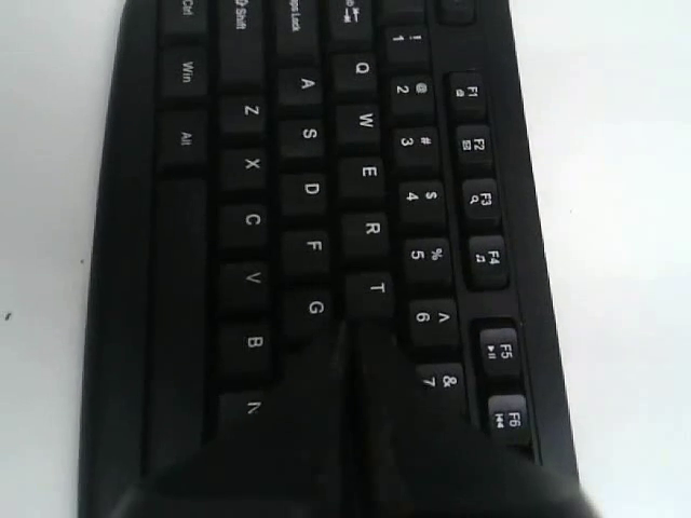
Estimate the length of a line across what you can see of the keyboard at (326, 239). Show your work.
Real span ≈ 14.3 cm
Edges: (93, 260), (539, 220)
Span in pixels = √((539 - 93)² + (260 - 220)²) = 448 px
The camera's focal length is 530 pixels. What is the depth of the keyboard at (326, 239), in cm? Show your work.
Distance = focal length × real span / span in pixels = 530 × 14.3 / 448 = 16.9 cm
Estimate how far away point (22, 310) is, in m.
0.18
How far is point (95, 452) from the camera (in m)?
0.15
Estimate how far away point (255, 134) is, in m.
0.17
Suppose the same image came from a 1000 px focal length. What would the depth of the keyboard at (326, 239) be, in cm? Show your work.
Distance = focal length × real span / span in pixels = 1000 × 14.3 / 448 = 31.9 cm
